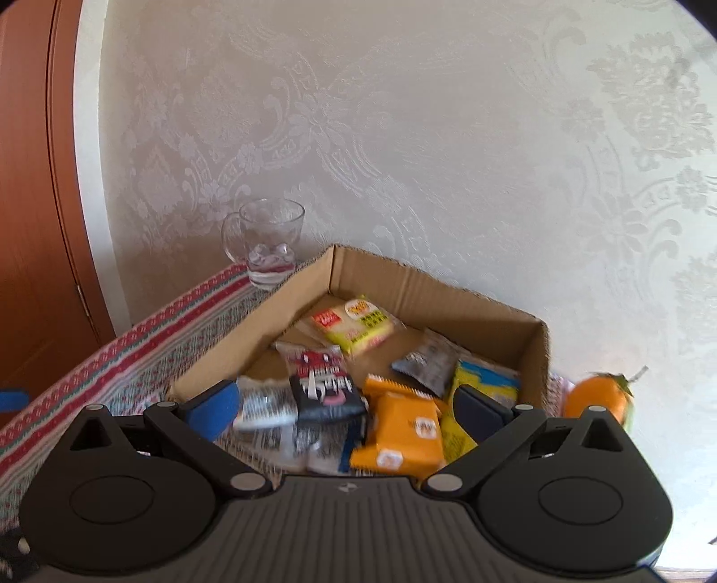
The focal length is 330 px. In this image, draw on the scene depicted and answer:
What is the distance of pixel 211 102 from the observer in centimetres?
40.4

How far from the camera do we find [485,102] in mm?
265

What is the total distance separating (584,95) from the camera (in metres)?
0.21

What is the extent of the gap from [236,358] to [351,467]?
0.13 metres

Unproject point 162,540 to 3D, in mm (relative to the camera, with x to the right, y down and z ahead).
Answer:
(-30, 37, 38)

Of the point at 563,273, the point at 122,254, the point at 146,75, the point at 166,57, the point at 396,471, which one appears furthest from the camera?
the point at 122,254

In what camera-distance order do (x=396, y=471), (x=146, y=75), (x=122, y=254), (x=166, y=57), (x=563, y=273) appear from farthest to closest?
(x=122, y=254) > (x=146, y=75) > (x=166, y=57) > (x=563, y=273) > (x=396, y=471)

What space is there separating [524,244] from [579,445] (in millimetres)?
307

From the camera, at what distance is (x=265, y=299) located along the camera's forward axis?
283mm

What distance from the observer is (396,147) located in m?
0.33

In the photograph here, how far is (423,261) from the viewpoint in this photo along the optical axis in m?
0.39

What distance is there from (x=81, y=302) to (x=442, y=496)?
1003 millimetres

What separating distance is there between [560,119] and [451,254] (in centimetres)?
19.7

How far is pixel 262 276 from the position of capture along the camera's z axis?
40.8 cm

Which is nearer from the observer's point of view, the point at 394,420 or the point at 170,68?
the point at 394,420

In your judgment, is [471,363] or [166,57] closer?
[471,363]

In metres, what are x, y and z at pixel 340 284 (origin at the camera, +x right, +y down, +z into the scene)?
(-0.009, -0.027, 0.399)

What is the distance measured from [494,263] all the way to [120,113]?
768mm

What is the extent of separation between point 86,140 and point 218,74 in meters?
0.47

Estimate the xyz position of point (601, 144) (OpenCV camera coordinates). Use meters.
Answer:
(0.247, -0.159, 0.226)

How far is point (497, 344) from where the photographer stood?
1.136ft

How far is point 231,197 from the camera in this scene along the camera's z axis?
0.48 metres
